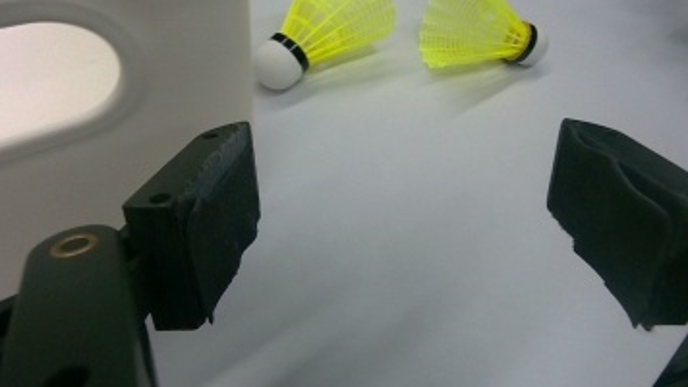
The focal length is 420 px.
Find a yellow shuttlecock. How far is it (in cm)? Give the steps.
Position in the image: (472, 29)
Endpoints: (441, 67), (507, 2)
Span in pixels = sqrt((507 - 441)**2 + (67 - 2)**2) = 93 px
True span ~ 5.6 cm
Distance = focal length * true span / span in pixels = 420 * 5.6 / 93 = 25.3 cm
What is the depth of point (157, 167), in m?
0.127
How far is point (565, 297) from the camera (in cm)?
18.6
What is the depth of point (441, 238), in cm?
19.5
